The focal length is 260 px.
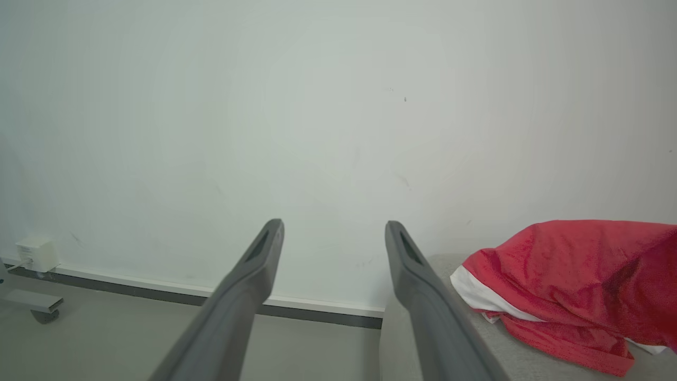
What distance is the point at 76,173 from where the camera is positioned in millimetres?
640

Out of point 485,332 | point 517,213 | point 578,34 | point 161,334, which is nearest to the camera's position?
point 485,332

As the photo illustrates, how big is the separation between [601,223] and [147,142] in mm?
828

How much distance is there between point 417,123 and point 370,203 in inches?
7.73

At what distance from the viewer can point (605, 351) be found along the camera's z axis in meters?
0.23

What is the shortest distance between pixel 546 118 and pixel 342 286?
0.59 meters

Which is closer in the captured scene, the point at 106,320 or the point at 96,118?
the point at 96,118

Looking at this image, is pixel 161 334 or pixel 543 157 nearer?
pixel 543 157

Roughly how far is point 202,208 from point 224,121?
0.737 feet

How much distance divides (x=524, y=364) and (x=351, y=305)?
1.609 feet

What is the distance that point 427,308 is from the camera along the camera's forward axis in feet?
0.23

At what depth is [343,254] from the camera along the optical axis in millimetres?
651

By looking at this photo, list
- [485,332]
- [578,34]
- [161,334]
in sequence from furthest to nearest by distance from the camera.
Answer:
[161,334] > [578,34] > [485,332]

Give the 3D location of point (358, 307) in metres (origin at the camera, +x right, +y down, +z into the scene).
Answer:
(0.060, 0.267, 0.706)

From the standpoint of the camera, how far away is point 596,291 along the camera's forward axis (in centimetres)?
25.8

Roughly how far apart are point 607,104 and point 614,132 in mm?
59

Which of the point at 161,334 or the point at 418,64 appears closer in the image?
the point at 418,64

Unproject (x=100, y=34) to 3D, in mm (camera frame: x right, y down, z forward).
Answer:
(-498, -372, 509)

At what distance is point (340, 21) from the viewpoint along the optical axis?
46.3 cm

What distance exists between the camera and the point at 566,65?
44.7cm

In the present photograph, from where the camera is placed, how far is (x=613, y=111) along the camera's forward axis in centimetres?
46.3

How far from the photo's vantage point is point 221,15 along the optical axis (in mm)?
477

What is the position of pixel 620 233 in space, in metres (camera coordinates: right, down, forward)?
(0.322, 0.025, 0.270)
